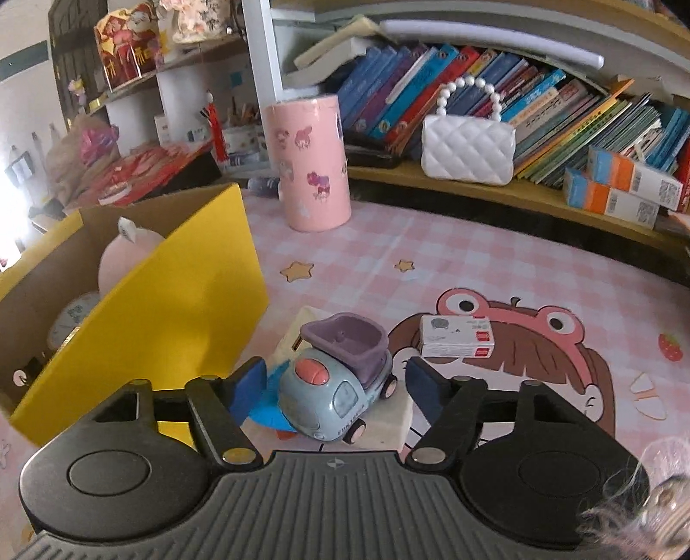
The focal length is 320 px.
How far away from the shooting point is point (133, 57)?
0.566m

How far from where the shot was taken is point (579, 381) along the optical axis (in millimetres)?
182

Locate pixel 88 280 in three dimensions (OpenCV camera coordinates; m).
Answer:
(-0.295, -0.007, 0.306)

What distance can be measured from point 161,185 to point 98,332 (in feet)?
1.657

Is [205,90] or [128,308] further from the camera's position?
[205,90]

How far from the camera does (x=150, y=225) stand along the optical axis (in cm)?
26.1

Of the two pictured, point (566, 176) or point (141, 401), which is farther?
point (566, 176)

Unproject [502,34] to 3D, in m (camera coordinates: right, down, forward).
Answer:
(0.212, -0.316, 0.267)

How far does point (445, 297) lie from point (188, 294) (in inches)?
8.33

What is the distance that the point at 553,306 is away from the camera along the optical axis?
248mm

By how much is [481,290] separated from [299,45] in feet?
1.666

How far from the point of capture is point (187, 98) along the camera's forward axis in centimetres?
68.3

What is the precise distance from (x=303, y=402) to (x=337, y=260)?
0.224 meters

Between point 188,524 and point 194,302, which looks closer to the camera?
point 188,524

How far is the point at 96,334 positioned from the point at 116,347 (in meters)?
0.015

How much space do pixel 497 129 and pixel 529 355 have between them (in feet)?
0.914

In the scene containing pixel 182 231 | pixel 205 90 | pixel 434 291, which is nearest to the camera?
pixel 182 231

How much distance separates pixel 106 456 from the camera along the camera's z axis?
0.153 ft

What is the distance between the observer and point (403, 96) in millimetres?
410

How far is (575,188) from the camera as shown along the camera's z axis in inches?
12.00

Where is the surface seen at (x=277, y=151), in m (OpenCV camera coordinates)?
(-0.065, -0.157, 0.347)

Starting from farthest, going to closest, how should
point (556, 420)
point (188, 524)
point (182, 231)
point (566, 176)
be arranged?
point (566, 176)
point (182, 231)
point (556, 420)
point (188, 524)

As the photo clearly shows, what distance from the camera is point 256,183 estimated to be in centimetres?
50.5
